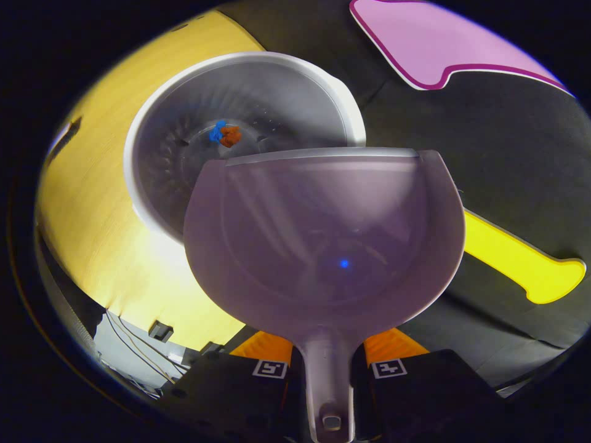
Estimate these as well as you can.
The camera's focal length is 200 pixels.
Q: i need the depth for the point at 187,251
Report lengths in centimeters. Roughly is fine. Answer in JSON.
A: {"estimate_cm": 12}
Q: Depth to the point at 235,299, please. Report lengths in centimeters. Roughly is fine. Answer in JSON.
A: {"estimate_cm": 12}
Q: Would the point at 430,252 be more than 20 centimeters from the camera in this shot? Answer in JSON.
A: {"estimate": false}
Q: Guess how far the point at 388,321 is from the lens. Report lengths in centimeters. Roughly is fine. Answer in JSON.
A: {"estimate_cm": 9}
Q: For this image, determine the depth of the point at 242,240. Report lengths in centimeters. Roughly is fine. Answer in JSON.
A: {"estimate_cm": 16}
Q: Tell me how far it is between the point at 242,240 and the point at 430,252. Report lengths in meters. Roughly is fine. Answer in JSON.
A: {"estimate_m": 0.15}
